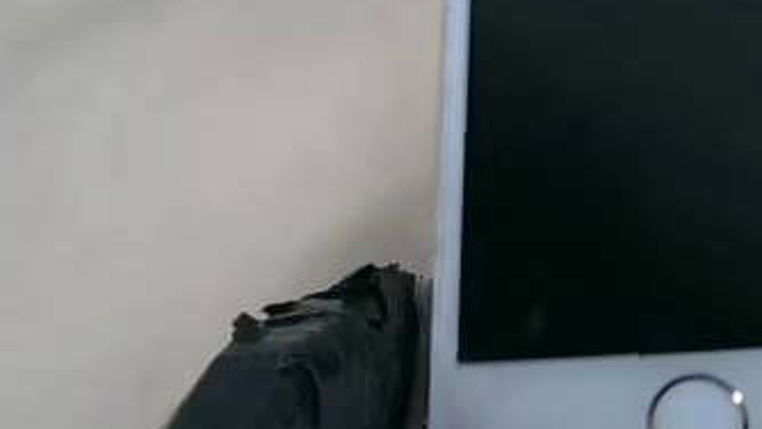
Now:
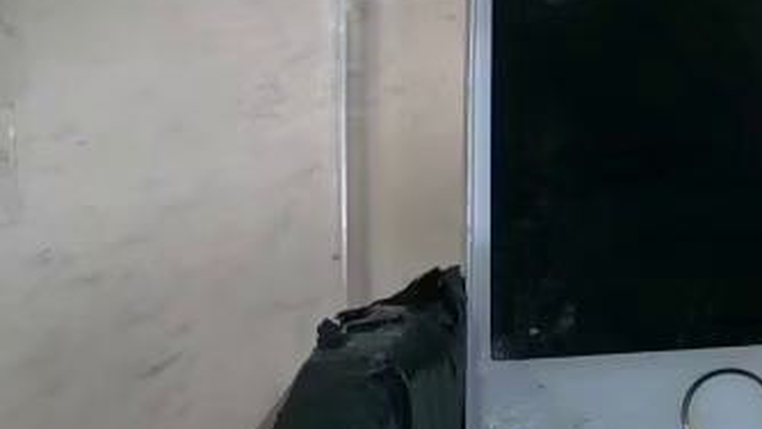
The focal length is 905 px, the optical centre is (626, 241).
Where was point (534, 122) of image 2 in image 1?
moved
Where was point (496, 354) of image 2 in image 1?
moved
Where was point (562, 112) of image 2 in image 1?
moved
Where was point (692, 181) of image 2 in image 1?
moved
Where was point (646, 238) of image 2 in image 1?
moved
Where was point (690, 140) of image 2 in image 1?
moved
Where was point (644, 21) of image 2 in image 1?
moved
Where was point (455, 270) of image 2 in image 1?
on the gripper
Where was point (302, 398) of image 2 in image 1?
on the gripper
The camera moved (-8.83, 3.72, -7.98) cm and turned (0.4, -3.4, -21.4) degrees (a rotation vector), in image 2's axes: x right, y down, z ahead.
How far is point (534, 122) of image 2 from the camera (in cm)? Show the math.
In image 1: it moved, so can't triangulate
Estimated depth ≈ 10.6 cm
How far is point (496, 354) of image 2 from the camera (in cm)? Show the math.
In image 1: it moved, so can't triangulate
Estimated depth ≈ 9.3 cm
